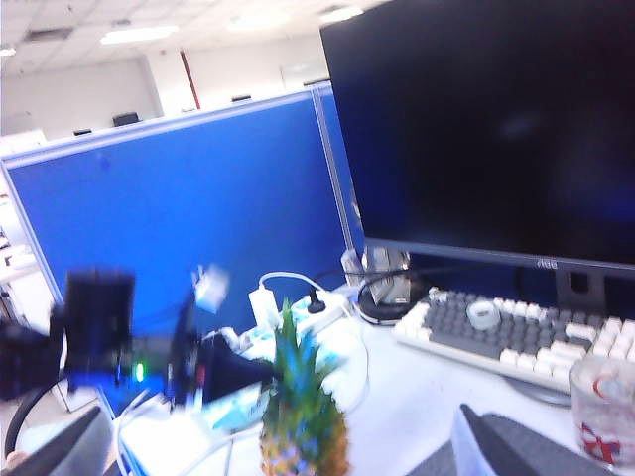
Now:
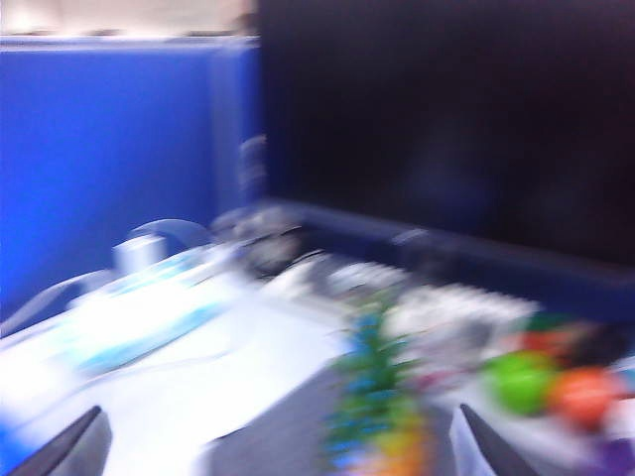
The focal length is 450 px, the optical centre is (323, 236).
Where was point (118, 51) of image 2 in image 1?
[223, 114]
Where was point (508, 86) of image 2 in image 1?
out of view
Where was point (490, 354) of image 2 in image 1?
out of view
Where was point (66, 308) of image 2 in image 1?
hidden
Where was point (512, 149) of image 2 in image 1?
out of view
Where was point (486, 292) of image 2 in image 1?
out of view
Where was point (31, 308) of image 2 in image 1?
hidden
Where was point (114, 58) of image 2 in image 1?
[220, 121]
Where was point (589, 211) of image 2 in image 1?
out of view
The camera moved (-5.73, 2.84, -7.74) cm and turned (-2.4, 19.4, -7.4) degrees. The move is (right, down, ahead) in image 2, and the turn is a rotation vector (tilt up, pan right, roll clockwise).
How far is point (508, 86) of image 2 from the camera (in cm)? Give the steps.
Same point in image 1: out of view, so can't triangulate
Depth by eye: about 56.1 cm
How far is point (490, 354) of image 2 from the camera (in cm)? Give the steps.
Same point in image 1: out of view, so can't triangulate
Depth by eye: about 65.7 cm
